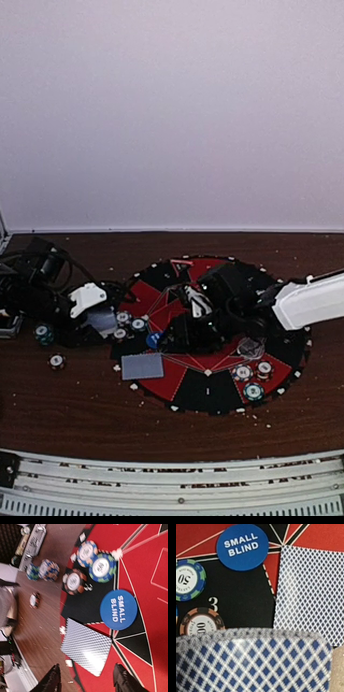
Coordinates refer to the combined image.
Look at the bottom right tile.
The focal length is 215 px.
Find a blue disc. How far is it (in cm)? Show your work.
Location: (242, 546)
Edges: (216, 550), (268, 544)
Span in pixels = √((268 − 216)² + (550 − 544)²) = 52 px
Physical span ≈ 4.9 cm
Depth = focal length × physical span / span in pixels = 215 × 4.9 / 52 = 20.3 cm
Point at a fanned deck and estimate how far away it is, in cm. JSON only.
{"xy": [237, 687], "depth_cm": 6.2}
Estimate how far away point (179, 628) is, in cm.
18.7
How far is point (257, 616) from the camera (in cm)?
18.2
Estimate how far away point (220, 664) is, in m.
0.061
